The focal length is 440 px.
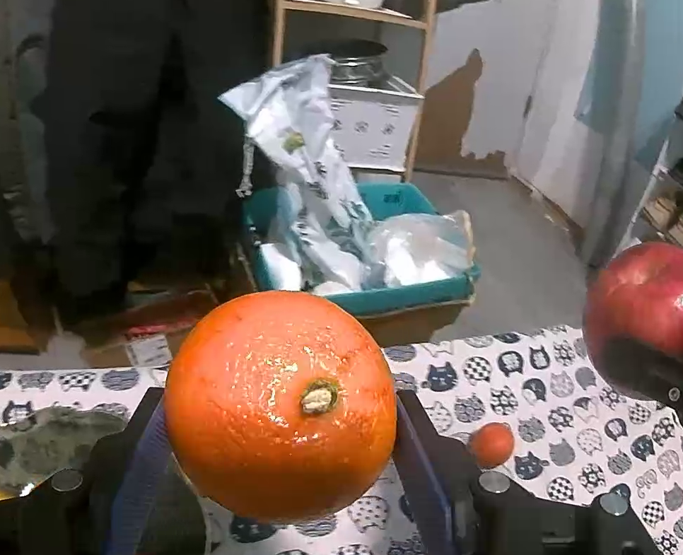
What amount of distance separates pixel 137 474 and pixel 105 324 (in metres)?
0.800

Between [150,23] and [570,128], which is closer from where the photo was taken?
[150,23]

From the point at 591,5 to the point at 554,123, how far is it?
0.582m

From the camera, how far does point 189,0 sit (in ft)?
1.500

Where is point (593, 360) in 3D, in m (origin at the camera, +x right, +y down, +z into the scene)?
(0.111, 0.035, 0.164)

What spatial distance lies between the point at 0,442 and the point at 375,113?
0.772 m

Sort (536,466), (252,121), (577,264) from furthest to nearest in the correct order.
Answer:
(577,264) → (252,121) → (536,466)

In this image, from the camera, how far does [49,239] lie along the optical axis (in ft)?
1.668

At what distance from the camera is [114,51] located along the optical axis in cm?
41.1

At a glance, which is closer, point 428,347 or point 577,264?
point 428,347

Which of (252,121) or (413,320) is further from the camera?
(413,320)

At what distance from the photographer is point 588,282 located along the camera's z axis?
145.2 centimetres

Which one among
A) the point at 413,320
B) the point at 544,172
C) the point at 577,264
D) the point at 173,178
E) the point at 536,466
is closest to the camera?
the point at 536,466

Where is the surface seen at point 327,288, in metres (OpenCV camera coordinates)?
(-0.020, 0.017, 0.645)

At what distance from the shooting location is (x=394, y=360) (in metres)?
0.471

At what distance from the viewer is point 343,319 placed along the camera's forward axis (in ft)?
0.347

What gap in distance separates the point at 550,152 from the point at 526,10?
0.640 m

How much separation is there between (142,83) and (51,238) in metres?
0.253

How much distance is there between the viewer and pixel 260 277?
60.9cm

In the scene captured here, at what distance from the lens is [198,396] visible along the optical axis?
8.7 centimetres

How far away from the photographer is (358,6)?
0.700 metres

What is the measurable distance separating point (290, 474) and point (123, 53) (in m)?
0.516

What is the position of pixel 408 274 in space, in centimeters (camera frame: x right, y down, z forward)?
(10.3, -0.4, 66.4)
